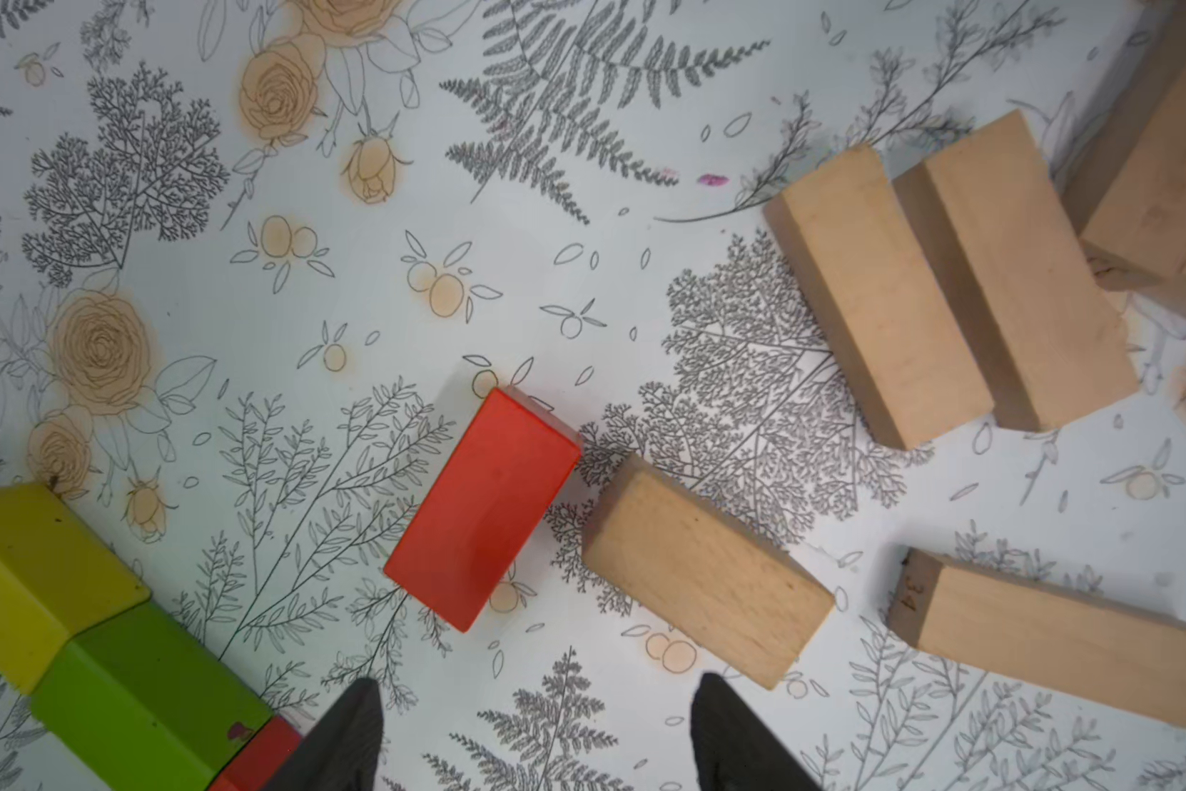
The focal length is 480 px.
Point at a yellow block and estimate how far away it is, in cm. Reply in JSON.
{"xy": [6, 560], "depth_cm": 15.0}
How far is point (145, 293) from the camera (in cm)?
16.7
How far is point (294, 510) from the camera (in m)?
0.168
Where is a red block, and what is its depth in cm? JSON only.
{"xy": [510, 465], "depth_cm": 12.9}
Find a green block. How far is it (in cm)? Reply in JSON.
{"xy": [148, 709], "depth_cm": 14.8}
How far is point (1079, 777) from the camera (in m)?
0.145
